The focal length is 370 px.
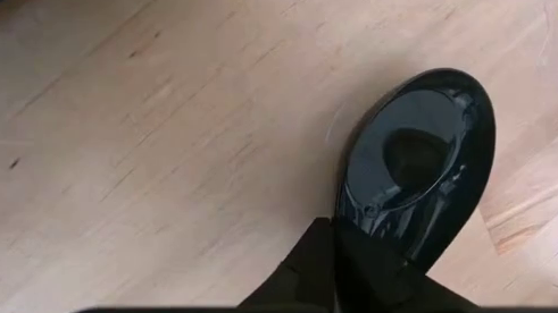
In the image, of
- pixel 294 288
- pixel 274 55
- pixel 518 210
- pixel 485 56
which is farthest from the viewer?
pixel 518 210

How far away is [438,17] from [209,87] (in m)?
0.061

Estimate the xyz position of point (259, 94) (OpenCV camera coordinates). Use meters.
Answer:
(-0.004, -0.014, 0.086)

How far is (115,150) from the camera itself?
0.081m

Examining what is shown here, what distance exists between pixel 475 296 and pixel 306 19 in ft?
0.481

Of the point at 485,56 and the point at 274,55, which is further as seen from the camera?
the point at 485,56

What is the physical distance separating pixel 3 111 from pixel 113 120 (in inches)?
0.72

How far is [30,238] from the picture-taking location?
0.083 metres

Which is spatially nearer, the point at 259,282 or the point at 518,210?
the point at 259,282

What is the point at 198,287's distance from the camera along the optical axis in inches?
4.08

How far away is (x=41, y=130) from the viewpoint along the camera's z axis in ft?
0.246

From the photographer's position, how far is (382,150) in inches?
3.87

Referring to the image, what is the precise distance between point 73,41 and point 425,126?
84 mm

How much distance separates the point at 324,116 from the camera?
0.094 metres

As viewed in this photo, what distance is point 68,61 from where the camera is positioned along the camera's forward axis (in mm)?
72

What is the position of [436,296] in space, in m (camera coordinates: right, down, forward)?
(0.027, 0.024, 0.059)

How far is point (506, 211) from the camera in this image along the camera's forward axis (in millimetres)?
139

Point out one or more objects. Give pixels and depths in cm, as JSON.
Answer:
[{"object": "glossy black teardrop-shaped mini plate", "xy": [422, 153], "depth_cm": 10.1}]
